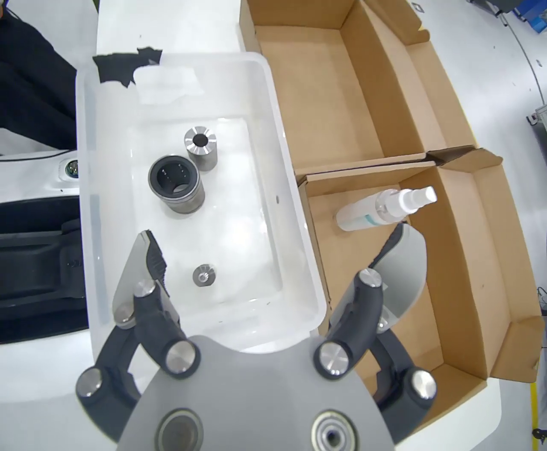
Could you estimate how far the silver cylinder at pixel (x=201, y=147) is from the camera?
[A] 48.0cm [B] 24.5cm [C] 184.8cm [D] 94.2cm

[B] 24.5cm

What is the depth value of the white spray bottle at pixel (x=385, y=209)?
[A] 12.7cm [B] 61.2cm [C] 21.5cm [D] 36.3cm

[C] 21.5cm

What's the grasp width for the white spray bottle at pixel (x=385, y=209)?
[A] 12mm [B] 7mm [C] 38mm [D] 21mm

[C] 38mm

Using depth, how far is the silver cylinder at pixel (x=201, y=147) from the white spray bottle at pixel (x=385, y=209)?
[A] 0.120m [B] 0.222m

[B] 0.222m

